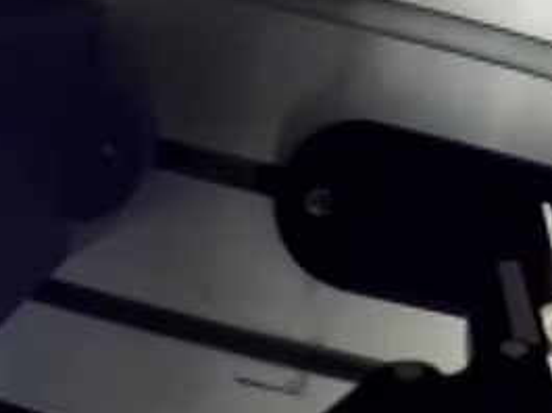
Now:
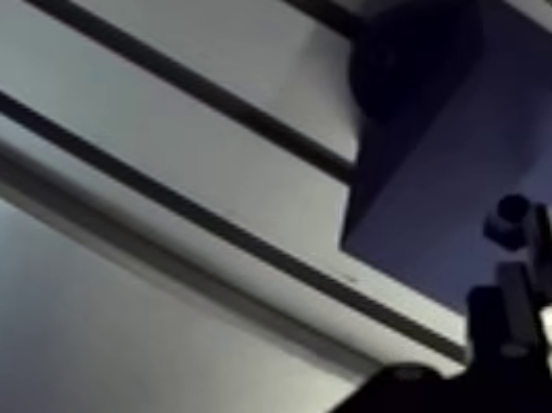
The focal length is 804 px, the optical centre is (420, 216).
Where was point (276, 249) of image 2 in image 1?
out of view
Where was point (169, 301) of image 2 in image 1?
out of view
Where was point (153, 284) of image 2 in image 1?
out of view
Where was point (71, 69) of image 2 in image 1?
out of view
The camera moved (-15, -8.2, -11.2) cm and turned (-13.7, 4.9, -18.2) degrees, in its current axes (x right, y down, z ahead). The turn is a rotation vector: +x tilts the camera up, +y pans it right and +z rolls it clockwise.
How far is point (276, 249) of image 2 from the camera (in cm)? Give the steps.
Same point in image 1: out of view, so can't triangulate
Estimated depth ≈ 32.7 cm
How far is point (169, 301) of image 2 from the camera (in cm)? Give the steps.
Same point in image 1: out of view, so can't triangulate
Estimated depth ≈ 31.9 cm
